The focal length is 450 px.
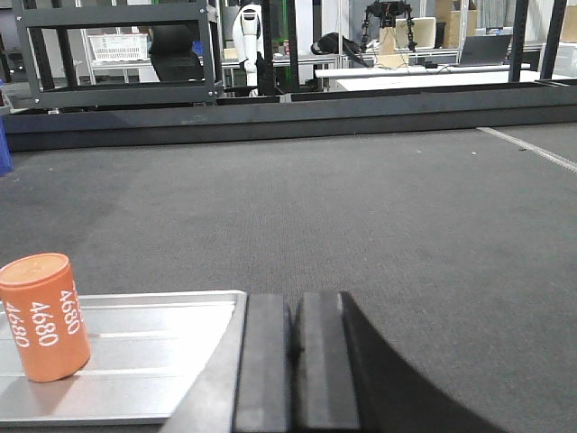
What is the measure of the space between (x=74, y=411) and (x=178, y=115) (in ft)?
2.500

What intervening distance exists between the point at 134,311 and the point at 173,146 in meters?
0.641

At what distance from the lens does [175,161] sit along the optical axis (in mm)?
872

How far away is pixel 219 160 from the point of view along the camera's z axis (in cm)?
86.5

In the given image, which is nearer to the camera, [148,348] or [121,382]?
[121,382]

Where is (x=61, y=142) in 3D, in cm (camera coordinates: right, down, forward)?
(-50.1, -13.1, 98.7)

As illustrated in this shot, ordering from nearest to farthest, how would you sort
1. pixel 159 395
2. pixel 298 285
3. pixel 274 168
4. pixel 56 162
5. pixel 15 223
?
1. pixel 159 395
2. pixel 298 285
3. pixel 15 223
4. pixel 274 168
5. pixel 56 162

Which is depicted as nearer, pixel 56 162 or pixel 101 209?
pixel 101 209

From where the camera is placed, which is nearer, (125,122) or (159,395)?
(159,395)

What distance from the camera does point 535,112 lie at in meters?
0.973

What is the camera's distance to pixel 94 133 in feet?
3.226

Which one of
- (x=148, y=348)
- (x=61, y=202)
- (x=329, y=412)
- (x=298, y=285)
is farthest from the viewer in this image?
(x=61, y=202)

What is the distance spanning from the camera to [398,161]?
31.22 inches

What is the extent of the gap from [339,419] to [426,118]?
0.980 metres

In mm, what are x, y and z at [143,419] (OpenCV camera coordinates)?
(-90, 137, 279)

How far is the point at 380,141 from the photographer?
3.066 feet

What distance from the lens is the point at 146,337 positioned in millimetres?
362

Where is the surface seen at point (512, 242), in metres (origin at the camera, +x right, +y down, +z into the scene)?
(0.245, 0.045, 0.483)

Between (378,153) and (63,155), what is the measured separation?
0.661 metres

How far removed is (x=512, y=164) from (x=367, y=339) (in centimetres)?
74.0

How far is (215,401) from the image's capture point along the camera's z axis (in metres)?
0.074

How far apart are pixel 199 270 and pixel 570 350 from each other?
1.088ft

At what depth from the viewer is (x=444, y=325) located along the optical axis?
0.357 metres
